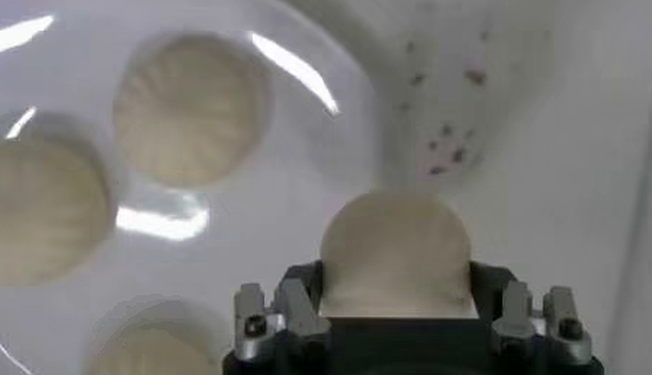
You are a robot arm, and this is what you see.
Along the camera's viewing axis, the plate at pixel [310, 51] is 339 millimetres out.
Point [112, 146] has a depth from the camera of 332 millimetres.
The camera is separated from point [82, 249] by 337 millimetres.
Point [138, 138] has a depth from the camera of 332 millimetres.
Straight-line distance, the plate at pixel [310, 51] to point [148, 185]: 145 millimetres.
